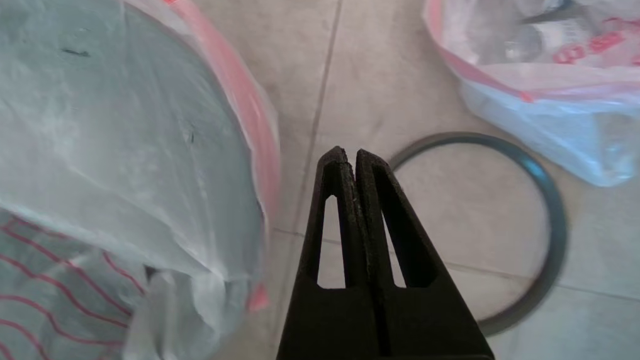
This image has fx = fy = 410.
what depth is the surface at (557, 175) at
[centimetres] 48.2 cm
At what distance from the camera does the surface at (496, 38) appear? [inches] 16.4 in
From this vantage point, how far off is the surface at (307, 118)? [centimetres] 48.4 cm
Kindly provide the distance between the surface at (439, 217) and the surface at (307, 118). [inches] 7.8 in
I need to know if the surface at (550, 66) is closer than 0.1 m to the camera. no
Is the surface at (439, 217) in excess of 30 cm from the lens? yes
